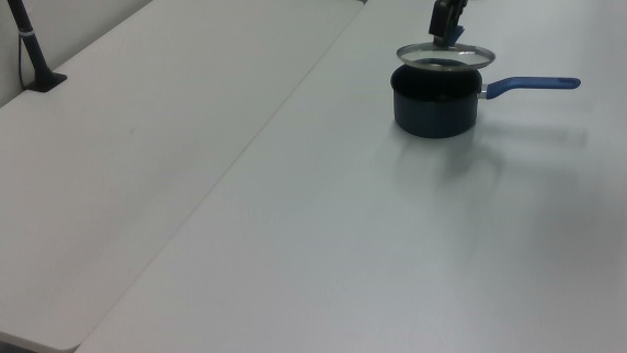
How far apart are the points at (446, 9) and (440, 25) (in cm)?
4.8
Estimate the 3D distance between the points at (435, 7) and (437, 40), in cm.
8.0
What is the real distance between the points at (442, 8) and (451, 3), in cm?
3.1
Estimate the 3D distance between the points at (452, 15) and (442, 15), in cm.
3.5
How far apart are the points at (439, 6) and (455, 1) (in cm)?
4.2
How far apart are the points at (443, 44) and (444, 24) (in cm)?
6.2
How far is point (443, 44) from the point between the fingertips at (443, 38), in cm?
3.6
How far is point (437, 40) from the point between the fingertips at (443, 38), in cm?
4.5
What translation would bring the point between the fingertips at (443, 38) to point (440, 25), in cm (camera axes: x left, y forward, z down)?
1.5, -7.1, -1.0
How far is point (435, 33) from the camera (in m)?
1.124
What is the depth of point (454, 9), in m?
1.097
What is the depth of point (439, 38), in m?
1.128
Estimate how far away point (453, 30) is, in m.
1.184
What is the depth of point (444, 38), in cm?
113.1
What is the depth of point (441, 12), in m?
1.066
